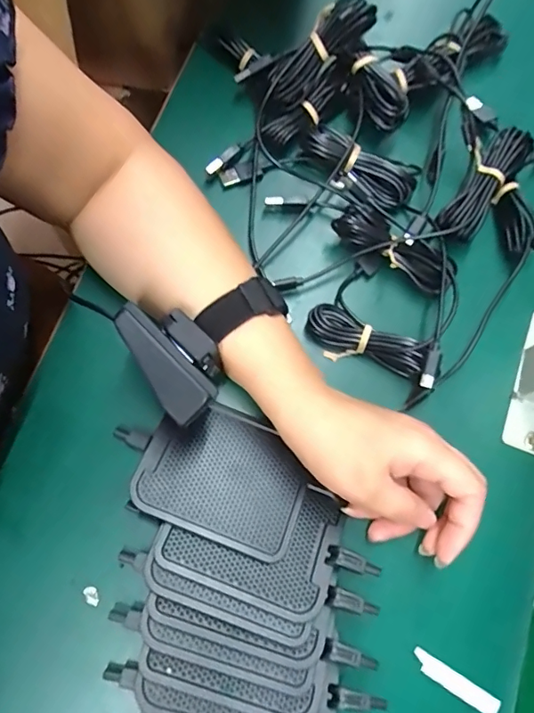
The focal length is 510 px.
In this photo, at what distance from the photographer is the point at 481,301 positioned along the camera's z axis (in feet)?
1.23

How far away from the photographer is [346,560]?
0.951 feet

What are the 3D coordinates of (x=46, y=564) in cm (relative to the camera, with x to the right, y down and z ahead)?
(-13.2, 12.4, 30.4)

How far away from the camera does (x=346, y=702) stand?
274mm

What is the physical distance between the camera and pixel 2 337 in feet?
0.86

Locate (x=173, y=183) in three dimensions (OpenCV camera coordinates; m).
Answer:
(-0.058, -0.108, 0.316)

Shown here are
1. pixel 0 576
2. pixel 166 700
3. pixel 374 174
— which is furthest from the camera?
pixel 374 174

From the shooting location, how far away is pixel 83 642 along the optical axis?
0.30 m

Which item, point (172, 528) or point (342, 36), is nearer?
point (172, 528)

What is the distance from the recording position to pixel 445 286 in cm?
33.1

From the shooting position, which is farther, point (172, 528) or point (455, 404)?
point (455, 404)

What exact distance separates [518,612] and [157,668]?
22.2 centimetres

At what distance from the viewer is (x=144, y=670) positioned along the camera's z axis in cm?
27.2

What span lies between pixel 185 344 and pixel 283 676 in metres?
0.19

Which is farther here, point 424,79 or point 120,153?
point 424,79

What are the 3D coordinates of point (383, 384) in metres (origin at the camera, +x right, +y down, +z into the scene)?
(0.081, 0.020, 0.354)

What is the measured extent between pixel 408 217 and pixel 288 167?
3.77 inches

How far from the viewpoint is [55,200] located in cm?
29.9

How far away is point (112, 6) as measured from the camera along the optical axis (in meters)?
0.37

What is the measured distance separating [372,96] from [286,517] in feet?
0.97

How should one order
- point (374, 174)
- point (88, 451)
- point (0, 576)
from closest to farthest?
1. point (0, 576)
2. point (88, 451)
3. point (374, 174)

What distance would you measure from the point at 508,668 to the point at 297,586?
14.0 centimetres

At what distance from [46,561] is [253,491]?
130 millimetres
